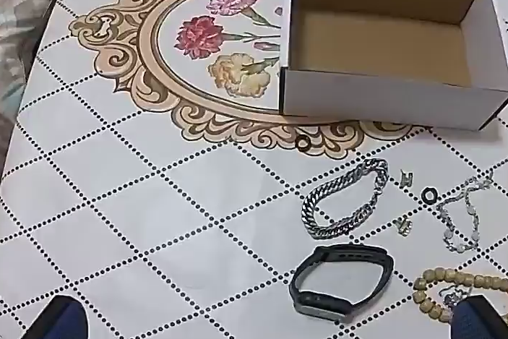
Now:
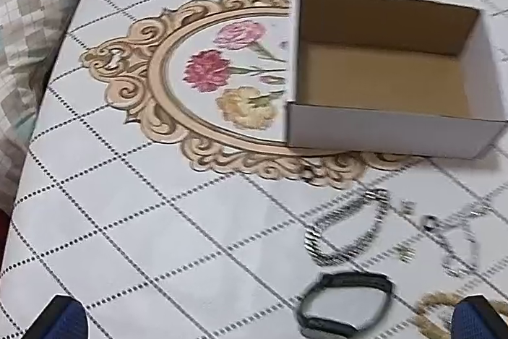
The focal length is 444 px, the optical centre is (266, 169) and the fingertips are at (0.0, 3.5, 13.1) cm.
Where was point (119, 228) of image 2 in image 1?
[108, 200]
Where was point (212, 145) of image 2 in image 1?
[204, 113]
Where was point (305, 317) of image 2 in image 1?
[300, 293]
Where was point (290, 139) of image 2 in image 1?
[284, 107]
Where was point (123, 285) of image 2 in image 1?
[112, 259]
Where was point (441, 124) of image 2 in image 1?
[443, 93]
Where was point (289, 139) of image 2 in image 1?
[284, 107]
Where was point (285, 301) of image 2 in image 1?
[280, 276]
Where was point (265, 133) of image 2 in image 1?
[259, 100]
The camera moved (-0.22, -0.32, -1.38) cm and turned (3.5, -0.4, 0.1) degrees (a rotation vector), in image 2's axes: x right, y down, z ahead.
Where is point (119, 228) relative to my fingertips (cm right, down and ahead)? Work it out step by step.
In image 1: (108, 200)
Lens distortion: small
Corrected for the turn = (108, 200) rotated by (-3.5, 0.4, -0.1) degrees = (111, 228)
Disparity in x = 111 - 119 = -8 px, too small to triangulate
Depth by eye ≈ 35.3 cm
Right of the camera ≈ -12.2 cm
Down from the camera ≈ 4.9 cm
Offset = (right, down, depth) - fingertips = (-12.2, 4.9, 35.3) - (0.0, 3.5, 13.1) = (-12.2, 1.4, 22.2) cm
Between the fingers? no
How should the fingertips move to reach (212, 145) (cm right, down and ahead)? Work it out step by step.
In image 1: (204, 113)
Lens distortion: small
Corrected for the turn = (204, 113) rotated by (-3.5, 0.4, -0.1) degrees = (207, 141)
Disparity in x = 207 - 212 = -5 px, too small to triangulate
Depth by eye ≈ 38.2 cm
Right of the camera = (x - centre x) × depth / focal length = (212 - 266) × 38.2 / 444 = -4.6 cm
Down from the camera = (y - centre y) × depth / focal length = (145 - 169) × 38.2 / 444 = -2.1 cm
Offset = (right, down, depth) - fingertips = (-4.6, -2.1, 38.2) - (0.0, 3.5, 13.1) = (-4.6, -5.6, 25.1) cm
Between the fingers? no
